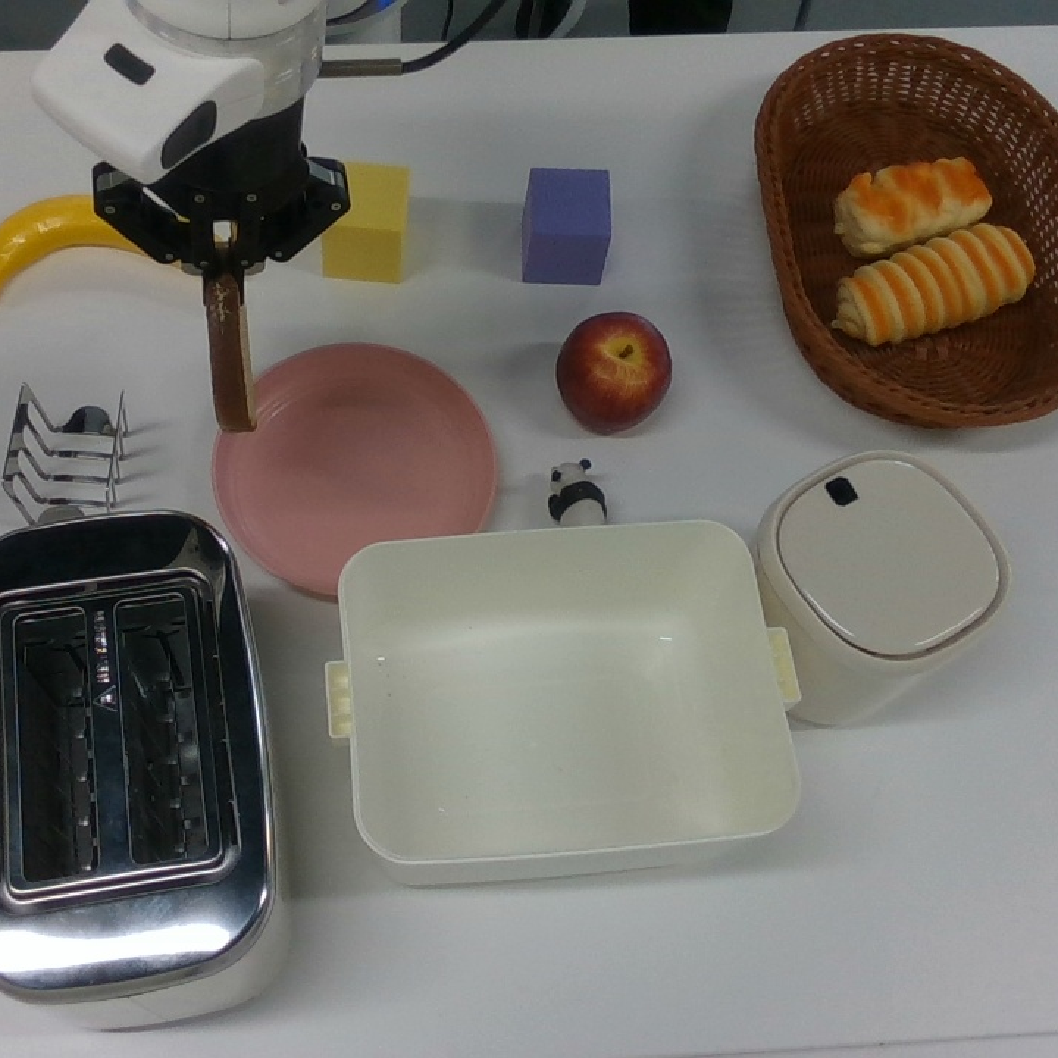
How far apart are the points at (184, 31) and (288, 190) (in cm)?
14.2
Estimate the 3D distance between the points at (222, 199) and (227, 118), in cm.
10.8
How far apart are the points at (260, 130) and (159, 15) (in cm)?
7.5
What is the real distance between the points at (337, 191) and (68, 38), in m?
0.172
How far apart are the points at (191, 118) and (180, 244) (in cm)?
16.6
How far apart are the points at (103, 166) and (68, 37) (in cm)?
12.4
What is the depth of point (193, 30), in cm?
52.1
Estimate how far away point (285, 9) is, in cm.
52.2
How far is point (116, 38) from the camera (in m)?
0.531
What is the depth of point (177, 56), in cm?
52.8
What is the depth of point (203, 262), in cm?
70.0
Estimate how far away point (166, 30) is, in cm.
52.7
